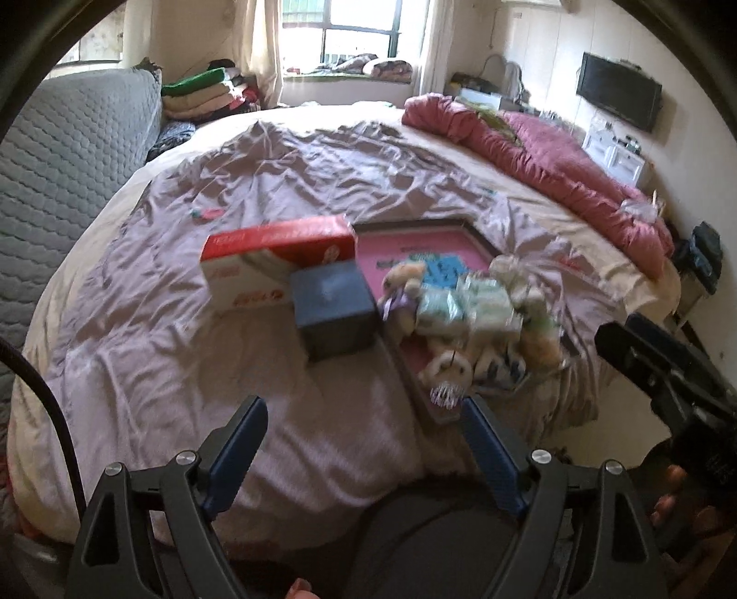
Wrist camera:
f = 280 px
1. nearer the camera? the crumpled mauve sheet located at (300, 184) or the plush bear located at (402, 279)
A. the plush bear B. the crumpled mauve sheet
A. the plush bear
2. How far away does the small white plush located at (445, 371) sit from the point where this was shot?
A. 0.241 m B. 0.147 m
A. 0.241 m
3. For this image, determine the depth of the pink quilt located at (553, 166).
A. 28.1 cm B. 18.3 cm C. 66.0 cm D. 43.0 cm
C. 66.0 cm
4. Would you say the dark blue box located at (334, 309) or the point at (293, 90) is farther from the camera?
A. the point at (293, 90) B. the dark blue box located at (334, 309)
A. the point at (293, 90)
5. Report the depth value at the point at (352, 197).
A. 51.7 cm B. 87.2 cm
A. 51.7 cm
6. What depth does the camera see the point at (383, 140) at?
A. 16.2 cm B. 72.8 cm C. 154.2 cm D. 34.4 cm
B. 72.8 cm
